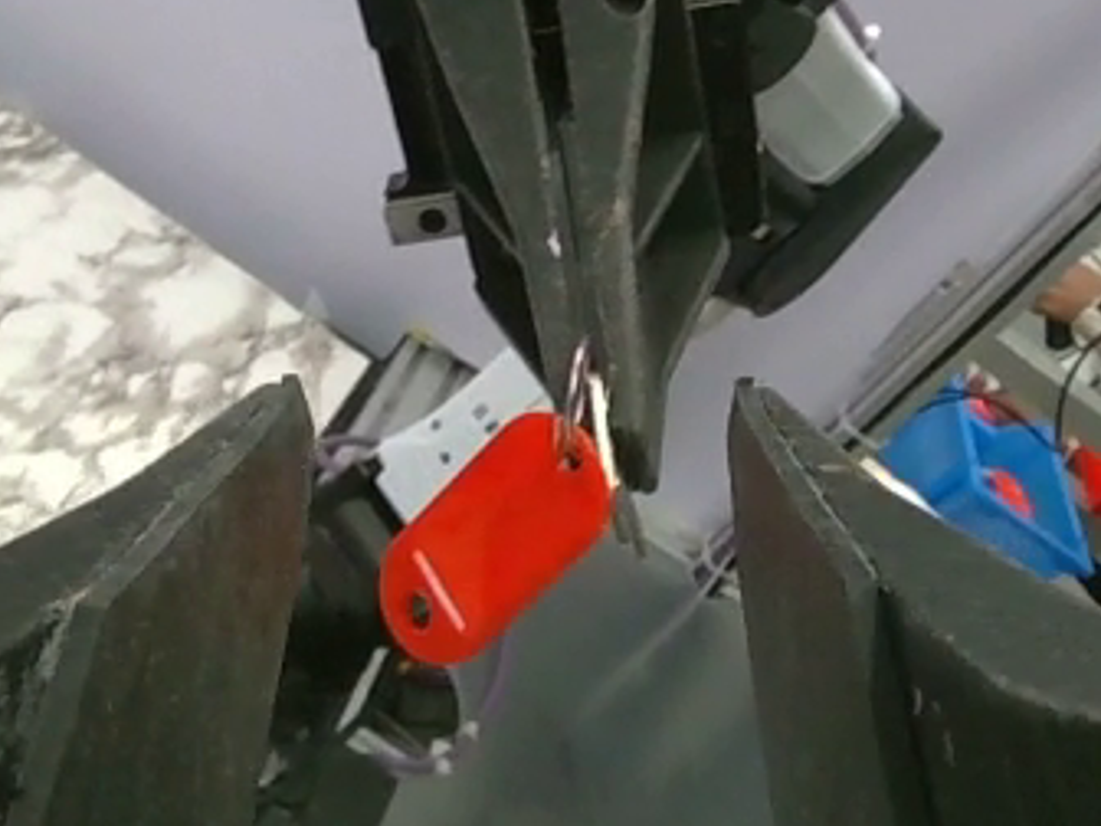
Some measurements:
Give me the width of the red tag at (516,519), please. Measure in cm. About 2.2 centimetres, judging by the image.
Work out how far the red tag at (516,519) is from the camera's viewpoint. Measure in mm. Depth: 186 millimetres.
